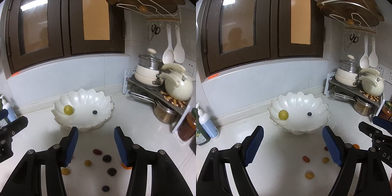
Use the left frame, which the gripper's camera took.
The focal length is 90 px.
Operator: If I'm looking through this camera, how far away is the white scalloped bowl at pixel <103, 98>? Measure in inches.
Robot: The white scalloped bowl at pixel <103, 98> sits about 18.7 in away.
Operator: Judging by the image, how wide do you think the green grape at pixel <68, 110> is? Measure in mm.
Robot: Approximately 51 mm.
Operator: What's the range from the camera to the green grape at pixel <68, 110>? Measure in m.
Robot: 0.425 m, roughly.
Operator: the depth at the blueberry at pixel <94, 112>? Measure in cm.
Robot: Depth: 43.7 cm.
